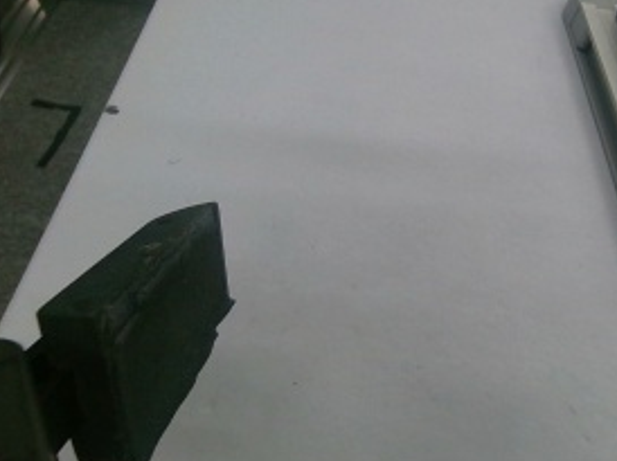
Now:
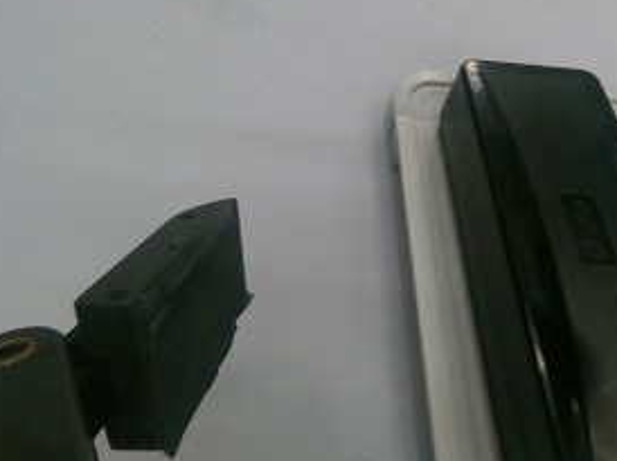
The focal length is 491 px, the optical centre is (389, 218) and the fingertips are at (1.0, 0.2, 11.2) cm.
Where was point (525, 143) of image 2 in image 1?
out of view
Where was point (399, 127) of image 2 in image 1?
[586, 12]
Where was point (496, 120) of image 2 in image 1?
out of view
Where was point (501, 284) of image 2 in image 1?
out of view
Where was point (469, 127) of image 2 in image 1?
out of view
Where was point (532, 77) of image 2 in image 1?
out of view
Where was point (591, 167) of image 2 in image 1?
out of view
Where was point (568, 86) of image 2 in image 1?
out of view
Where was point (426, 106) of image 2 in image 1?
out of view
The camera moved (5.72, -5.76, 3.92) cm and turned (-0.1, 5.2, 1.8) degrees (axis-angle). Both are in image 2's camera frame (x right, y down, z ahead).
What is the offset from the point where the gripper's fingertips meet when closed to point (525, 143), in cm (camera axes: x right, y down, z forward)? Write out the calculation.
In image 1: out of view, so can't triangulate
Depth by eye ≈ 14.0 cm
Right of the camera = (x - centre x) · depth / focal length = (525 - 389) · 14.0 / 491 = 3.9 cm
Down from the camera = (y - centre y) · depth / focal length = (143 - 218) · 14.0 / 491 = -2.1 cm
From the fingertips = (right, down, depth) - fingertips = (3.9, -2.1, 14.0) - (1.0, 0.2, 11.2) = (2.9, -2.3, 2.8) cm
Would closing now pinch that exact spot? no
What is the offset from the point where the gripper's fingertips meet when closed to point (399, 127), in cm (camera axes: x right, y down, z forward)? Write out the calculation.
In image 1: (586, 12)
Lens distortion: small
Corrected for the turn = (586, 12) rotated by (0.1, -5.2, -1.8) degrees = (530, 12)
Shift in x = 530 - 399 = 131 px
Pixels from centre = 530 - 389 = 141 px
Depth = (focal length · move right - pixels from centre · move ahead) / shift = (491 · 5.72 - 141 · 3.92) / 131 = (2808.52 - 552.72) / 131 = 2255.8 / 131 = 17.2 cm
Right of the camera = (x - centre x) · depth / focal length = (399 - 389) · 17.2 / 491 = 0.4 cm
Down from the camera = (y - centre y) · depth / focal length = (127 - 218) · 17.2 / 491 = -3.2 cm
From the fingertips = (right, down, depth) - fingertips = (0.4, -3.2, 17.2) - (1.0, 0.2, 11.2) = (-0.6, -3.4, 6.0) cm
Would closing now pinch that exact spot? no
